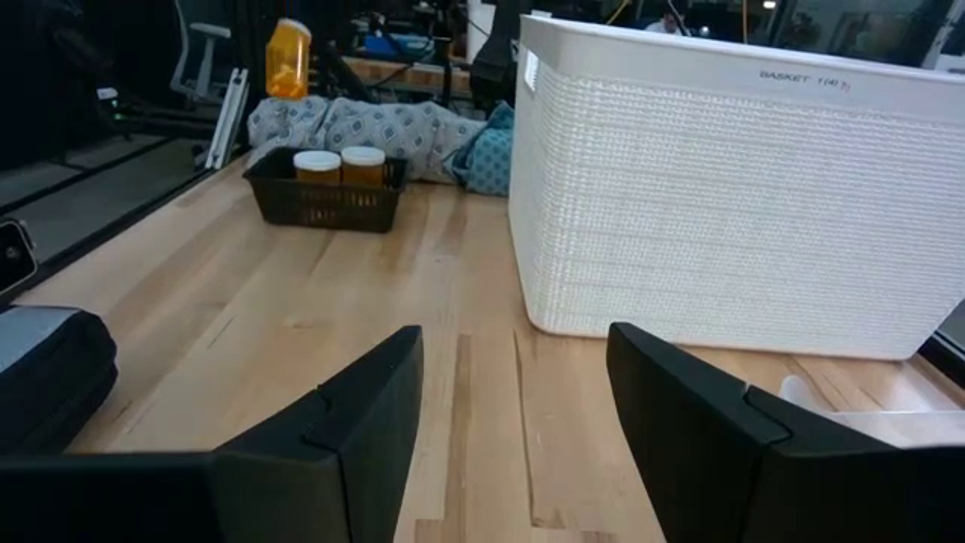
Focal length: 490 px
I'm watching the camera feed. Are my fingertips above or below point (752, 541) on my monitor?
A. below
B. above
B.
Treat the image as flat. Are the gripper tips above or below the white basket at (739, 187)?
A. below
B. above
A.
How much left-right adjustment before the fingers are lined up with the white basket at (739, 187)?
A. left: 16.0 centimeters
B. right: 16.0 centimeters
B.
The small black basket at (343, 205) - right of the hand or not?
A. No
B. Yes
A.
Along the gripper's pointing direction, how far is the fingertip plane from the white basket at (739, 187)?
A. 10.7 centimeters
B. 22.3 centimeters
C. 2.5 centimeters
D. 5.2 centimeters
B.
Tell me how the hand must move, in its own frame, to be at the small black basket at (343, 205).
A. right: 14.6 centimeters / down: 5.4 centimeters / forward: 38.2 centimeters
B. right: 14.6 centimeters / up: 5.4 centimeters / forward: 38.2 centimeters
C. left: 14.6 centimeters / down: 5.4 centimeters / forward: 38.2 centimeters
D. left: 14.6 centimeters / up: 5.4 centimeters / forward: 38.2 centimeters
C.
